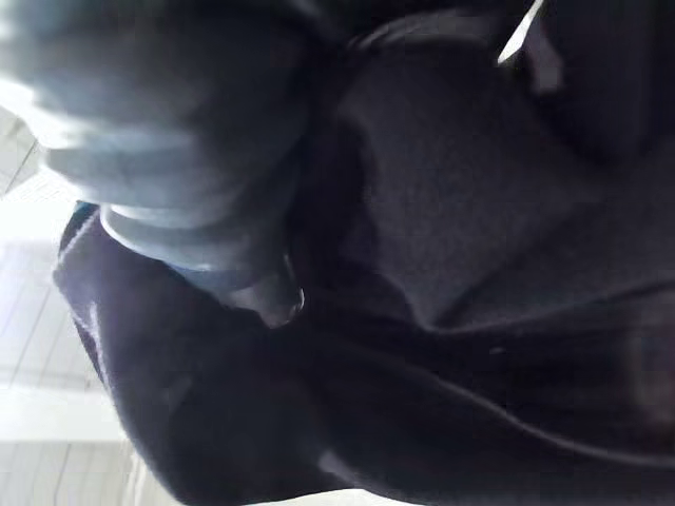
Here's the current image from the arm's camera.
### Report the depth value at the point at column 624, row 305. Measure in inches.
2 inches

### I'm trying to figure out if the point at column 487, row 407 or the point at column 45, row 119 is closer to the camera. Which?
the point at column 45, row 119

### Along the viewing direction, how far away is the point at column 513, row 175? Measure in inches.
2 inches

